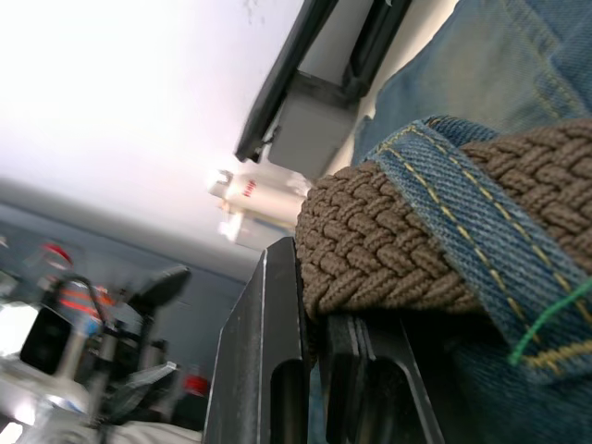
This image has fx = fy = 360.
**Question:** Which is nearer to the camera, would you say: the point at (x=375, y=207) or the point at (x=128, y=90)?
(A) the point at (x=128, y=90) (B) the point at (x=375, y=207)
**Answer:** (B)

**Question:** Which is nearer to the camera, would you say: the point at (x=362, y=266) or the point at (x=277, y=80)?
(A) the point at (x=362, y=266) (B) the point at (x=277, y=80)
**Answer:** (A)

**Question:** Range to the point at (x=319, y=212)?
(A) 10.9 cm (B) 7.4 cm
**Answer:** (B)

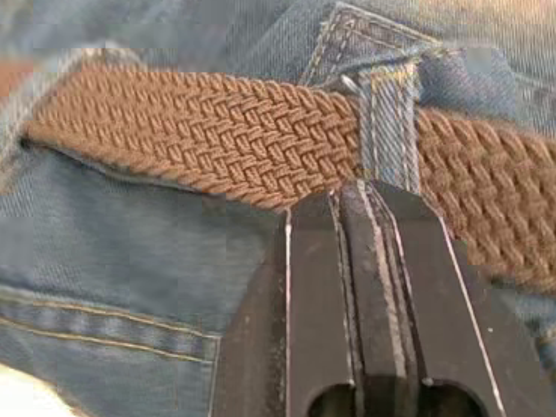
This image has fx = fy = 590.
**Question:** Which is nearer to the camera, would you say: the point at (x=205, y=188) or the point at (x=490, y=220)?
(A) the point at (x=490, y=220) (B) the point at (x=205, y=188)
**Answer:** (A)

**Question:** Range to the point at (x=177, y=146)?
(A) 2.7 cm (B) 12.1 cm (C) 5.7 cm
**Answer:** (B)

